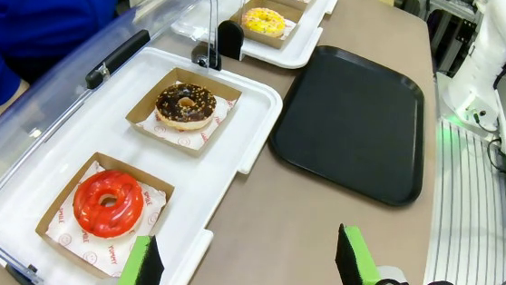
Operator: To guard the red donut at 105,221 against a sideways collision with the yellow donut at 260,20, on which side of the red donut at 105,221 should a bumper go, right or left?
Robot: right
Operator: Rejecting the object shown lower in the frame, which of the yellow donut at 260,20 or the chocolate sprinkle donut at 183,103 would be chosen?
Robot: the yellow donut
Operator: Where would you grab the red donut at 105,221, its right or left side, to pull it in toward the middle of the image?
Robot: right
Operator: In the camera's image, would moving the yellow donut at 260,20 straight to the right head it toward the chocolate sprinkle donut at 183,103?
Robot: no
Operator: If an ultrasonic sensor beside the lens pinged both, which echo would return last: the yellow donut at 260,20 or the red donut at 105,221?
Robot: the yellow donut
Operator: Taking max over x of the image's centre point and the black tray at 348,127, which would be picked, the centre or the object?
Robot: the object
